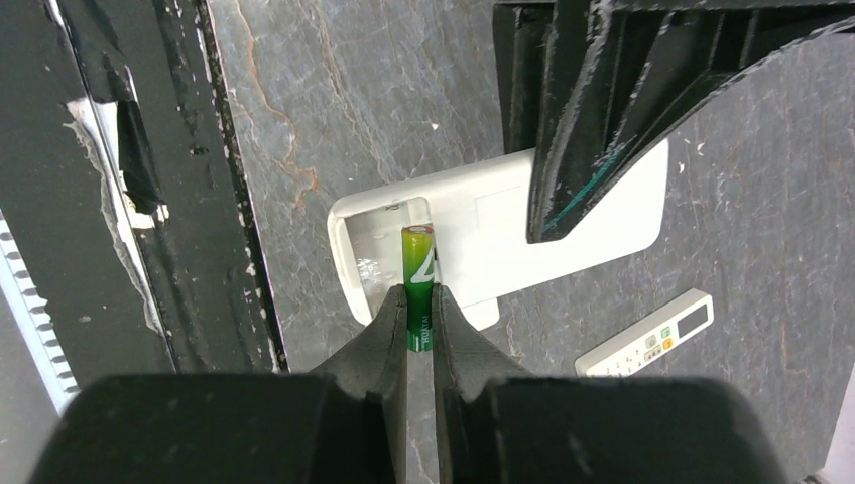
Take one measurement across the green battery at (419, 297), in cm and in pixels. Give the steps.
Physical size ≈ 3.7 cm
Opposite edges: (417, 225), (422, 350)
Size in the image = √((422 − 417)² + (350 − 225)²) = 125 px
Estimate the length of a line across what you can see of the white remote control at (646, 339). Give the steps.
Physical size ≈ 3.7 cm
Opposite edges: (636, 322), (657, 357)
Size in the image = √((657 − 636)² + (357 − 322)²) = 41 px
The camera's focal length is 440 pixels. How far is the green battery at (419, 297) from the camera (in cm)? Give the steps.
Depth = focal length × physical size ÷ size in the image = 440 × 3.7 ÷ 125 = 13.0 cm
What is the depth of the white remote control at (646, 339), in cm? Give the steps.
Depth = focal length × physical size ÷ size in the image = 440 × 3.7 ÷ 41 = 39.7 cm
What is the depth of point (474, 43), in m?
0.285
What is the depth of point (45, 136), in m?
0.221
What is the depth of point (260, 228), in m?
0.274
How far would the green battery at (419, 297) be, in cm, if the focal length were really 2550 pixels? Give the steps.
Depth = focal length × physical size ÷ size in the image = 2550 × 3.7 ÷ 125 = 75.5 cm
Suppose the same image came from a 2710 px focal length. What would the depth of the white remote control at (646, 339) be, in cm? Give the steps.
Depth = focal length × physical size ÷ size in the image = 2710 × 3.7 ÷ 41 = 244.6 cm
